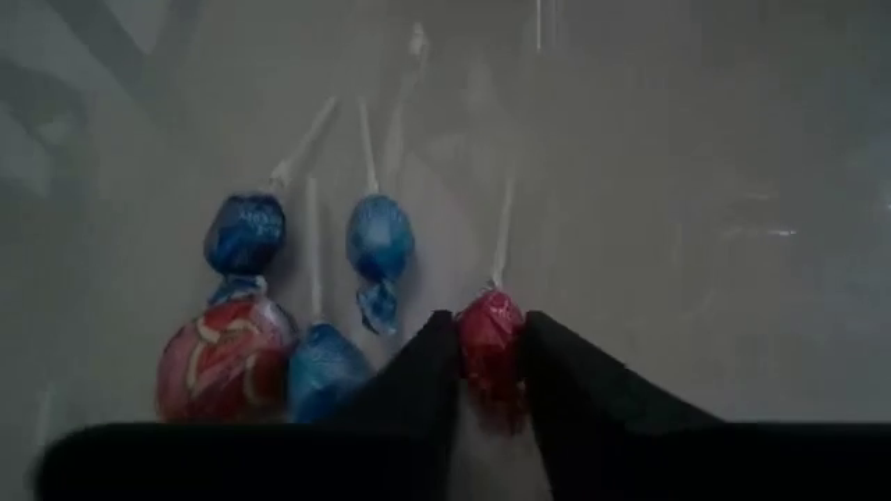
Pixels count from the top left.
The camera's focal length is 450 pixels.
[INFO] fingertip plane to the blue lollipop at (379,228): 0.020 metres
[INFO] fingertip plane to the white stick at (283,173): 0.060 metres
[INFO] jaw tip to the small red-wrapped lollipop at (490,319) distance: 0.004 metres
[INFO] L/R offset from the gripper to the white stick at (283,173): left 0.069 metres
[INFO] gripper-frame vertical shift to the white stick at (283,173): up 0.026 metres
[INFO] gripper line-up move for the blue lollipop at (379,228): left 0.030 metres, up 0.019 metres
